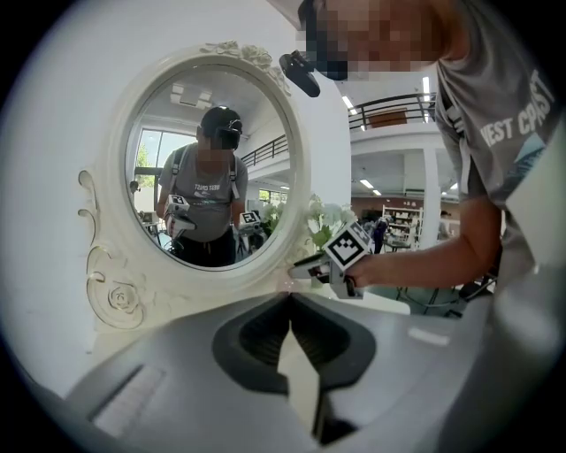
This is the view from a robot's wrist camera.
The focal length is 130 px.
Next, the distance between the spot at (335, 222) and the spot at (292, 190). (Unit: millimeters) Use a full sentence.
The spot at (335, 222) and the spot at (292, 190) sit about 195 millimetres from each other.
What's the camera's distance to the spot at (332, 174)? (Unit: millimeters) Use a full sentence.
The distance between the lens and the spot at (332, 174) is 658 millimetres.
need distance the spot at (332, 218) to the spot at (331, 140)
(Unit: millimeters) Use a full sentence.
As the crow flies, the spot at (332, 218) to the spot at (331, 140) is 522 millimetres.
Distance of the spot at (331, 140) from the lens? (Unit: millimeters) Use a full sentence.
The camera is separated from the spot at (331, 140) by 617 millimetres.
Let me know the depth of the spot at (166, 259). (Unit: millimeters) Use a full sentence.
The camera's distance to the spot at (166, 259) comes out to 216 millimetres.
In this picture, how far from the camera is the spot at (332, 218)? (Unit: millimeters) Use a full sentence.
The spot at (332, 218) lies at roughly 366 millimetres from the camera.
